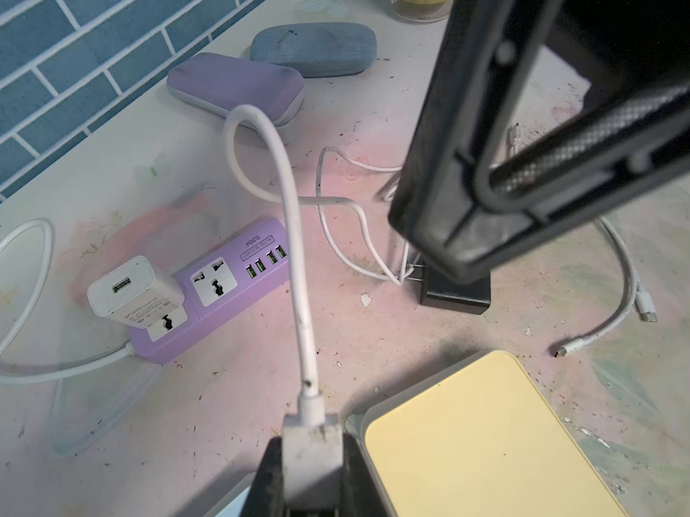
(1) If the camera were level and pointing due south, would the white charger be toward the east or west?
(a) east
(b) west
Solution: (a) east
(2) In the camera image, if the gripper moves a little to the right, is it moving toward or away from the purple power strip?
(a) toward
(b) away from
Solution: (b) away from
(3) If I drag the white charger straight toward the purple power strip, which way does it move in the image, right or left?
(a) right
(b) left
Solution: (a) right
